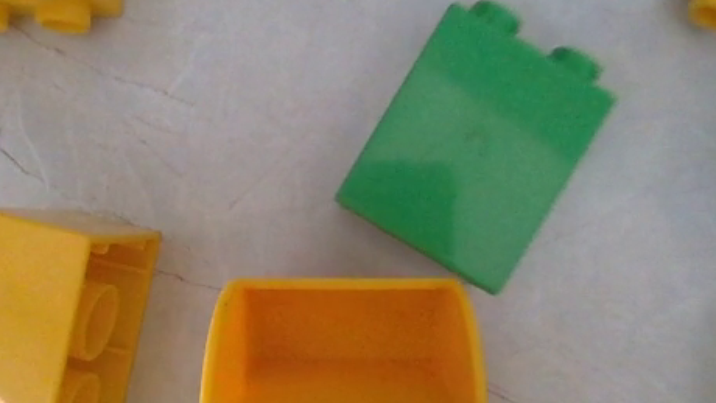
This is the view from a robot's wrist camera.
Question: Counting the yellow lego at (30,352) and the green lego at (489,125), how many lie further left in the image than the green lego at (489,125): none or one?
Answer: one

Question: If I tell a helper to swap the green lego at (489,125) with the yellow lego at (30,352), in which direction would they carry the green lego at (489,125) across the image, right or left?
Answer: left

